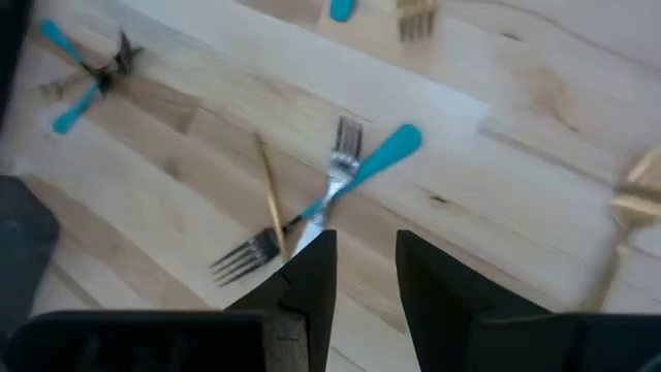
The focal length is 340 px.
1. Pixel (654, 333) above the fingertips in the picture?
No.
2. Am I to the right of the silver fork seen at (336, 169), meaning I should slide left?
Yes.
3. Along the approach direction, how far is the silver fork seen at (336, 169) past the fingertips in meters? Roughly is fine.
It's 0.16 metres.
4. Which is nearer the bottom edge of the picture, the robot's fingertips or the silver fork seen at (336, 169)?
The robot's fingertips are closer to the bottom edge than the silver fork seen at (336, 169).
